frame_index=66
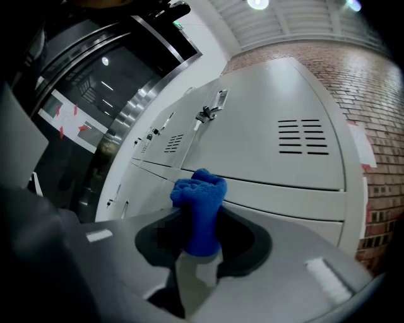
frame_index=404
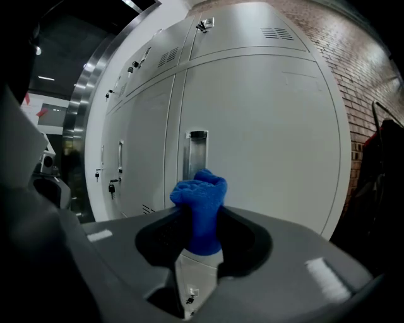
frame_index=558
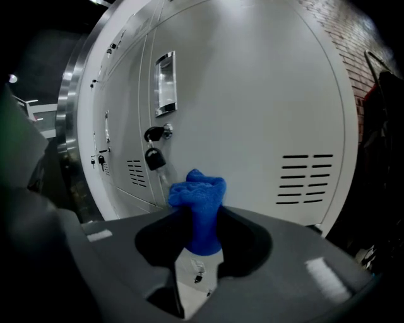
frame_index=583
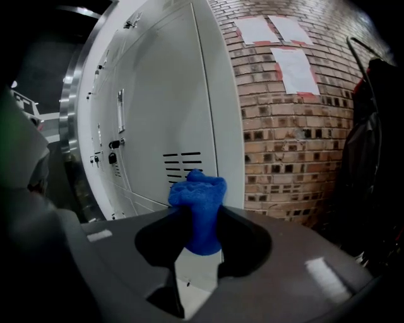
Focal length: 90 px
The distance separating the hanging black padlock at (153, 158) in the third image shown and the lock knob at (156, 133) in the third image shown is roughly 3.1 centimetres.
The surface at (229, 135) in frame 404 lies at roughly 12.6 centimetres from the camera.
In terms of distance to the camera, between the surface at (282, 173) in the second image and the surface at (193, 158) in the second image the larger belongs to the surface at (193, 158) in the second image.
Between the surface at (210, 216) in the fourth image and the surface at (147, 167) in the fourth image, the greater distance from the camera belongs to the surface at (147, 167) in the fourth image.
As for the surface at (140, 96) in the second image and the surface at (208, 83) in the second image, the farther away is the surface at (140, 96) in the second image.
